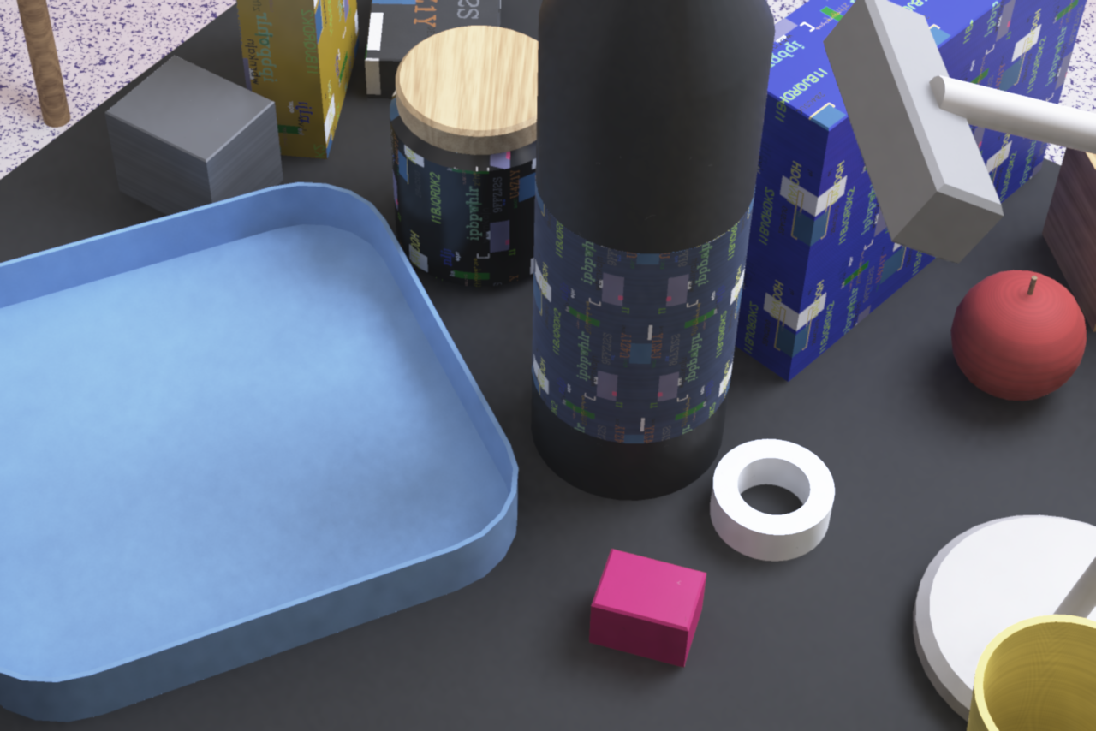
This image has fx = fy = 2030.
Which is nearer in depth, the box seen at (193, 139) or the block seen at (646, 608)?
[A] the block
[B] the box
A
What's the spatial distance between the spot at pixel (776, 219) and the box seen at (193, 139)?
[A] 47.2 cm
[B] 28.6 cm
B
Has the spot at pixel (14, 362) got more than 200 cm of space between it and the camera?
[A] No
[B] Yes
A
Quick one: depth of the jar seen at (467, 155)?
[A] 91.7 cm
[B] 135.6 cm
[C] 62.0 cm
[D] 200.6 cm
A
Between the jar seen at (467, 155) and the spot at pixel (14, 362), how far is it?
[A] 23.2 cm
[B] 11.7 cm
A
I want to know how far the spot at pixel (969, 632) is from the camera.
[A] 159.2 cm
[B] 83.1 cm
B
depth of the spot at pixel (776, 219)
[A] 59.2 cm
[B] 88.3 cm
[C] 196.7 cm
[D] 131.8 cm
B
